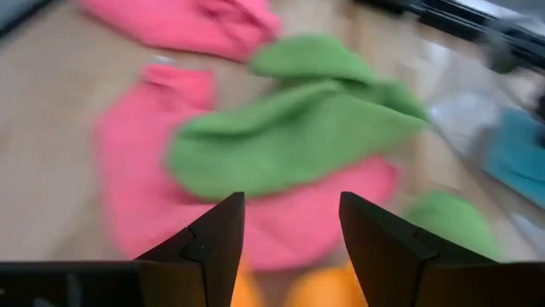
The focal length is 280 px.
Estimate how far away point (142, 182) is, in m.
0.204
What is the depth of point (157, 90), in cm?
25.1
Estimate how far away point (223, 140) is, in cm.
22.5
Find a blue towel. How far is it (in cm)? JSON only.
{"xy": [515, 154], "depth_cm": 28.3}
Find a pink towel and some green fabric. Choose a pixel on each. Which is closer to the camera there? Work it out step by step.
Pink towel: at (222, 28), depth ≈ 30.4 cm
Green fabric: at (335, 115), depth ≈ 23.3 cm
Compare the depths: 23.3 < 30.4
Closer: green fabric
